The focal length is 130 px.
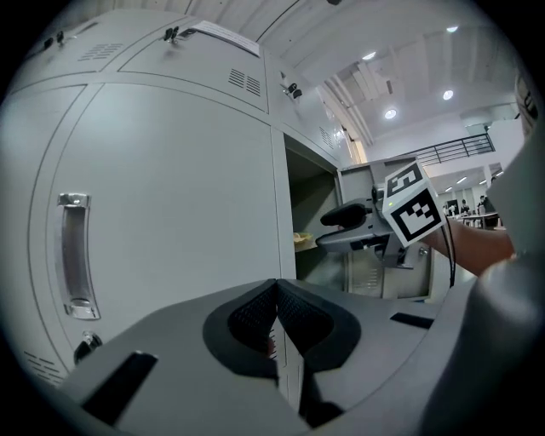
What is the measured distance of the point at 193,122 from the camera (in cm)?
11.3

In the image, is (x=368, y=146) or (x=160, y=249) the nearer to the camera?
(x=160, y=249)

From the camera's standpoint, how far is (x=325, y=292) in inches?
3.15

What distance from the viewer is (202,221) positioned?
0.113 meters

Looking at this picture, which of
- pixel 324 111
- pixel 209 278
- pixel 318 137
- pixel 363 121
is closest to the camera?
pixel 209 278

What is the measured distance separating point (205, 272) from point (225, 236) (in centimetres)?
4.0

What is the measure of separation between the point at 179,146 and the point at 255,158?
9.3 cm

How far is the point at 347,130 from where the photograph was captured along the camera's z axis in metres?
4.208

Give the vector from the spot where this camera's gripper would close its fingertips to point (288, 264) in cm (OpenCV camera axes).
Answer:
(1.3, 1.5, 6.8)

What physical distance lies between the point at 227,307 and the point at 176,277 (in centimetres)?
6.4

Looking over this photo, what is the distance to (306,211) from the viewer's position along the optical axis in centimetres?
51.6

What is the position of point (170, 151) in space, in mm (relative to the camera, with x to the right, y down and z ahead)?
(-101, -65, 98)

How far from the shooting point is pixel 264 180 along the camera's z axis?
0.556 ft

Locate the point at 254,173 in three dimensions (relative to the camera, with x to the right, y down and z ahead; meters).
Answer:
(-0.025, -0.057, 0.160)

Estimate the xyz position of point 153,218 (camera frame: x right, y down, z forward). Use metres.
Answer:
(-0.102, 0.001, 0.085)

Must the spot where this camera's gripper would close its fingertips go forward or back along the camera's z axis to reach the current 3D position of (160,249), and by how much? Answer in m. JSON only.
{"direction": "back", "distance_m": 0.024}

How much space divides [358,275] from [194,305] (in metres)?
0.420

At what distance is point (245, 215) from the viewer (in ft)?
0.476

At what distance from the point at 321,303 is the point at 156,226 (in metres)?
0.137

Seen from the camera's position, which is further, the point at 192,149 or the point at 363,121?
the point at 363,121

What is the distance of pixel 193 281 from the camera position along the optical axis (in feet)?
0.326

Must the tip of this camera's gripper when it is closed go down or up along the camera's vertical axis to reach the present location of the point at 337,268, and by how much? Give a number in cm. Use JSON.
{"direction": "down", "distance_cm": 12.4}

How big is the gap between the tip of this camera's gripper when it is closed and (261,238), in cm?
5.8

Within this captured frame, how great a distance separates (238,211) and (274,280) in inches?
3.20

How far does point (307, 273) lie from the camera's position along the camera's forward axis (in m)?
0.499

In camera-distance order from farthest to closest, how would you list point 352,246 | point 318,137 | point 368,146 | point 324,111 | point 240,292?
1. point 368,146
2. point 324,111
3. point 318,137
4. point 352,246
5. point 240,292

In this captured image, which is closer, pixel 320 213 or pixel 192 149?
pixel 192 149
